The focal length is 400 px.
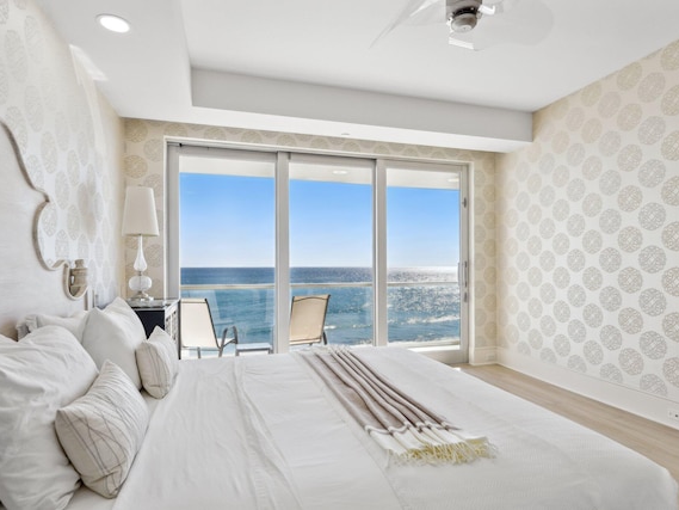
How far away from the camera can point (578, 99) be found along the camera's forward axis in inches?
139

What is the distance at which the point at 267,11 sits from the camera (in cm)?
240

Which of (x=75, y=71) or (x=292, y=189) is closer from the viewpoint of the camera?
(x=75, y=71)

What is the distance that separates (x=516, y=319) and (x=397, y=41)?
314 cm

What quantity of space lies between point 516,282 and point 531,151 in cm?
141

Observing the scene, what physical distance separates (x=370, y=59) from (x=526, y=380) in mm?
3355

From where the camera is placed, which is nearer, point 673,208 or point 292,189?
point 673,208

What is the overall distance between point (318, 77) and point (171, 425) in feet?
9.18

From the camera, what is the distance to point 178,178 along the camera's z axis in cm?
385

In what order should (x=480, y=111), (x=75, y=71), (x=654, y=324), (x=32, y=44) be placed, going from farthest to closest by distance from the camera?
1. (x=480, y=111)
2. (x=654, y=324)
3. (x=75, y=71)
4. (x=32, y=44)

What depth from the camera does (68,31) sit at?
213cm

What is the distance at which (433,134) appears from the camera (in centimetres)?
381

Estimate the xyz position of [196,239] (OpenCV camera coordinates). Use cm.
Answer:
(-142, -15, 393)

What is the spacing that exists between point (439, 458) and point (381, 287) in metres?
3.21

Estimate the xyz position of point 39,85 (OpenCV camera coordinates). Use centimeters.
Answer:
(-145, -82, 193)

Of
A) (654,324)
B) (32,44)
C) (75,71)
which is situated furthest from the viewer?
(654,324)

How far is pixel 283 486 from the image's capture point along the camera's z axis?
107 cm

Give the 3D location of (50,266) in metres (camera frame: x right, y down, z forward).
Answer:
(-1.40, 0.06, 1.93)

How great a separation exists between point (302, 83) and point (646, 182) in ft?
9.20

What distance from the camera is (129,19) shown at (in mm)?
2015

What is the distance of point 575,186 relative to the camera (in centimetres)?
357

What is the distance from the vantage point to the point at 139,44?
2254mm

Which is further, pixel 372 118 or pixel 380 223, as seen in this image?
pixel 380 223
